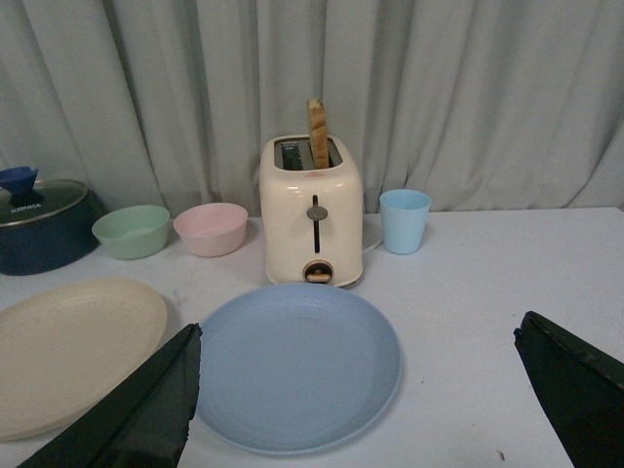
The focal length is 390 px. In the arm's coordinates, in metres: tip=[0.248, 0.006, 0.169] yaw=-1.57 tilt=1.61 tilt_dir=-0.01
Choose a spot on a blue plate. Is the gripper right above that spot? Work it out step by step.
Blue plate: at (299, 370)
Where the gripper would land: below the picture
Gap right in the picture ~ -0.029 m
Gap up in the picture ~ 0.223 m
Picture right, in the arm's axes = (cos(yaw), sin(yaw)) = (cos(-1.57), sin(-1.57)) = (0.001, -1.000)
Picture up, in the arm's axes = (-sin(yaw), cos(yaw)) = (1.000, 0.001)
Move = gap right * picture right + gap up * picture up = -0.029 * (0.001, -1.000) + 0.223 * (1.000, 0.001) = (0.223, 0.029) m
Goal = tip + move = (0.248, 0.006) + (0.223, 0.029) = (0.471, 0.035) m
Length of the move = sqrt(0.223**2 + 0.029**2) = 0.225 m
Lined up (within 0.02 m)? 0.225 >= 0.02, so no
